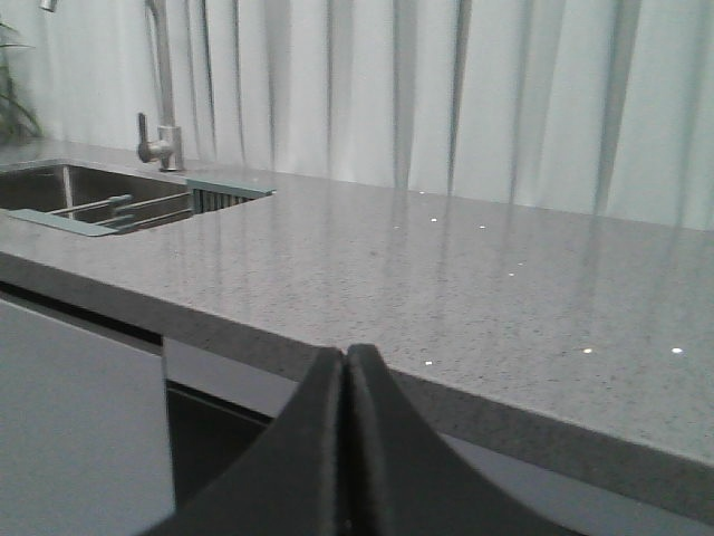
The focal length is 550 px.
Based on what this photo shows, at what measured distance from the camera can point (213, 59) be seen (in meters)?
1.239

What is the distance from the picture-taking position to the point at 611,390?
40.9 cm

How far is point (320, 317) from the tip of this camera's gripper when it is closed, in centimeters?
39.9

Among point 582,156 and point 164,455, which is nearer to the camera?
point 164,455

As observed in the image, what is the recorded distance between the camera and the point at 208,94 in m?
1.279

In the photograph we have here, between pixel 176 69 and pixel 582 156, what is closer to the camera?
pixel 582 156

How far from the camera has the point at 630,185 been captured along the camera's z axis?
0.893m

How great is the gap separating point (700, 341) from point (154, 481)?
0.588 metres

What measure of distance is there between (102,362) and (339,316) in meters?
0.305

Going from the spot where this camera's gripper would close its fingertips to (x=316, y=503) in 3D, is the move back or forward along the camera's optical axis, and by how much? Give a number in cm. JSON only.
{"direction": "back", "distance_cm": 5.7}

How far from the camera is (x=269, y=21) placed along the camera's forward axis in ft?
3.843

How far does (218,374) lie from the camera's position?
54.8 cm

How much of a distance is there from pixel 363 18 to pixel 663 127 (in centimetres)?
55.9

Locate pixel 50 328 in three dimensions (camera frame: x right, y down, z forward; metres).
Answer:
(-0.351, 0.101, 0.669)

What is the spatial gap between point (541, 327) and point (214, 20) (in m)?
1.018

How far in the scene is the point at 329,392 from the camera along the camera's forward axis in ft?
0.309

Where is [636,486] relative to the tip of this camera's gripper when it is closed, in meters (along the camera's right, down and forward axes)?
(0.189, 0.126, 0.238)

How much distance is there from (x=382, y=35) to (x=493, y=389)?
2.681ft

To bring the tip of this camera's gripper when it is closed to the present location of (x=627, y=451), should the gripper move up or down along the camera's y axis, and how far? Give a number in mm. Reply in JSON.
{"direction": "down", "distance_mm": 103}

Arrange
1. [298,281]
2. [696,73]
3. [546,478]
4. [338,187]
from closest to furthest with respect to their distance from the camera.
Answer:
1. [546,478]
2. [298,281]
3. [696,73]
4. [338,187]

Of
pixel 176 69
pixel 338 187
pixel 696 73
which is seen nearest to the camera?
pixel 696 73

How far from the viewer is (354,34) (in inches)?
42.54

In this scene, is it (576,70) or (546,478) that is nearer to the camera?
(546,478)

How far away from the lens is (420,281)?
61.2cm

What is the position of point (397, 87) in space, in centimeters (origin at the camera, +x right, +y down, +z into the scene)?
(10.7, -30.5, 107.1)

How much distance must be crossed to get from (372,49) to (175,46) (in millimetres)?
502

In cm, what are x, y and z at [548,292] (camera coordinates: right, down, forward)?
(21.9, 5.1, 58.9)
